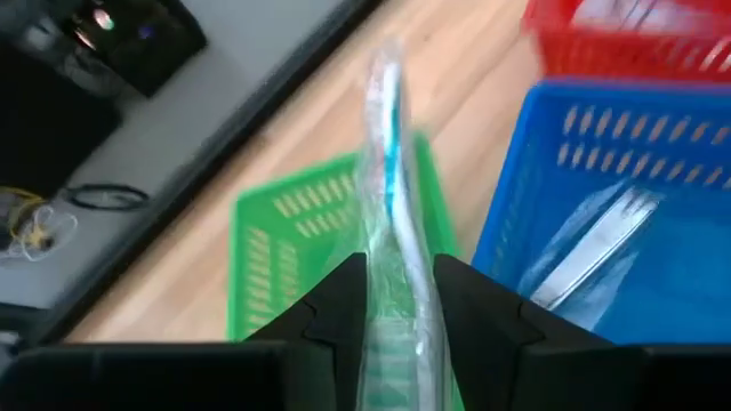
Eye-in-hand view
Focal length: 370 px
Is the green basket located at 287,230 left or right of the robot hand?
Left

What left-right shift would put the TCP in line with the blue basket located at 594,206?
Right 10.4 centimetres

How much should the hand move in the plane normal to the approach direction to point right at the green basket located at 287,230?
Left 5.7 centimetres, then down 2.8 centimetres

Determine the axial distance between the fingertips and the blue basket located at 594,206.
About 7.9 centimetres

